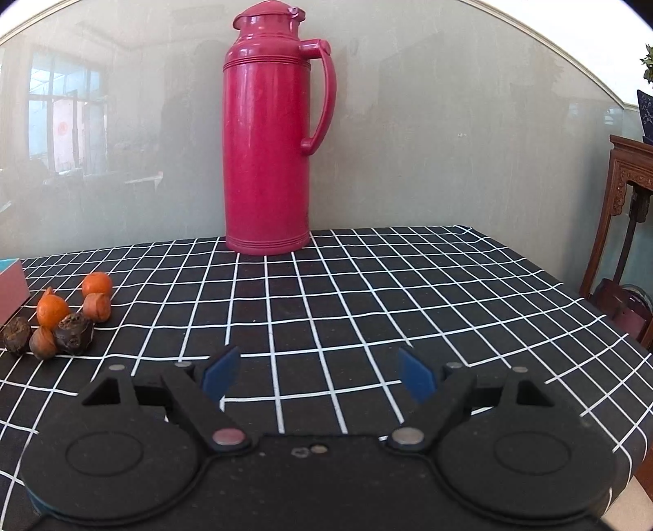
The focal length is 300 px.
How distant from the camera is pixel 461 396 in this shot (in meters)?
0.07

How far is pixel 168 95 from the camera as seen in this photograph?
0.40 meters

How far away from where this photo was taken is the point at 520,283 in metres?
0.36

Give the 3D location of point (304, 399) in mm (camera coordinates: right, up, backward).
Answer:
(-11, -83, -197)

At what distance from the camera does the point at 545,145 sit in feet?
1.88

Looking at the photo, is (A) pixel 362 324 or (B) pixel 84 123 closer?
(A) pixel 362 324

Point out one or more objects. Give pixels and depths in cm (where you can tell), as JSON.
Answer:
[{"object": "carved wooden stand", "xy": [617, 181]}, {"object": "tall red thermos", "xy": [267, 135], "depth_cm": 36.7}, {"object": "black checked cloth", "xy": [408, 306], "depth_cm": 31.1}]

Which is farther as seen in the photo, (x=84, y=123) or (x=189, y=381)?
(x=84, y=123)

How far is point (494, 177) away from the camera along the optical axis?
582 millimetres

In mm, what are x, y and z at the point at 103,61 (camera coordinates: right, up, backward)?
(-392, 392, -332)

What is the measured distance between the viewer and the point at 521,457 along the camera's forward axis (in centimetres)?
4.3

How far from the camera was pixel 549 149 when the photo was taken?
1.902ft

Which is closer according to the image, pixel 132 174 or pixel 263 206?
pixel 263 206

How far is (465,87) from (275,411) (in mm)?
655

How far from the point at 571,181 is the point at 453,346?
0.81m

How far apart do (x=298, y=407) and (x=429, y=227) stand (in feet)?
1.60

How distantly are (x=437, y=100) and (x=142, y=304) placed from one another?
0.60m

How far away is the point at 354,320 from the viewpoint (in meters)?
0.29
